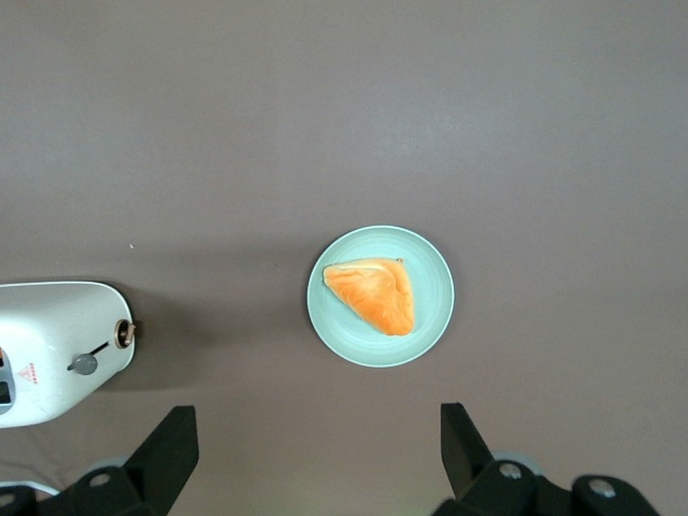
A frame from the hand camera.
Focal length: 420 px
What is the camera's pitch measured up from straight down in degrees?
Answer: 10°
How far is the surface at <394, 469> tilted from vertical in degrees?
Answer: 90°
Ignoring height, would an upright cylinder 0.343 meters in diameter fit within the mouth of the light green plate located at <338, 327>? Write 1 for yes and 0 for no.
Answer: 0
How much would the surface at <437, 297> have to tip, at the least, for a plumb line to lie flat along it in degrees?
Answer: 78°
